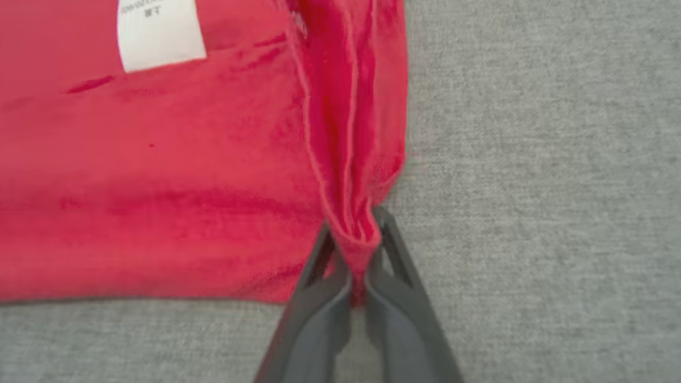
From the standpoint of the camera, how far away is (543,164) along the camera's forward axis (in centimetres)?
11.3

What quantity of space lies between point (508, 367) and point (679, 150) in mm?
72

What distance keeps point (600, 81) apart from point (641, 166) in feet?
0.097

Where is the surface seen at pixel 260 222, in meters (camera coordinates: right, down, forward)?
(-0.020, 0.008, 0.111)

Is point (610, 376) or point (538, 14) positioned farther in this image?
point (538, 14)

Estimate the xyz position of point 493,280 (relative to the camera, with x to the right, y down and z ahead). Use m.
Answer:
(0.035, 0.020, 0.099)

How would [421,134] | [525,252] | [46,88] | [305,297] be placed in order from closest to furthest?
1. [305,297]
2. [525,252]
3. [421,134]
4. [46,88]

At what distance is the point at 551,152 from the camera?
11.4 cm

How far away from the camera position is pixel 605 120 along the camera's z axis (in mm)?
117

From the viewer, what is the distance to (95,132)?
0.428 feet

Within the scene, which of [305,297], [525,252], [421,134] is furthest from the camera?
[421,134]

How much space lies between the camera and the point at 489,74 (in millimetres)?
131

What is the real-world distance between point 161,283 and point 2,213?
2.20 inches

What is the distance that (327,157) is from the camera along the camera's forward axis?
0.345 feet

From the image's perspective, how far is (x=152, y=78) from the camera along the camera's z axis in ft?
0.455

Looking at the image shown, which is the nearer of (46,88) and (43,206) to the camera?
(43,206)

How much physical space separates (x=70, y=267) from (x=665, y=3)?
19.3 cm

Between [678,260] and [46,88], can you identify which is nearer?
[678,260]

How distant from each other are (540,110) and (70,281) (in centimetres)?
13.4

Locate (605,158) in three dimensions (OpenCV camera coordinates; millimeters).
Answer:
(68, -8, 111)

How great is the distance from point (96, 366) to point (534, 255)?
107 millimetres

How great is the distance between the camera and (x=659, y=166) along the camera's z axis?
10.8 cm

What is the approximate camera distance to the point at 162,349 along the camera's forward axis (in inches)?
4.12
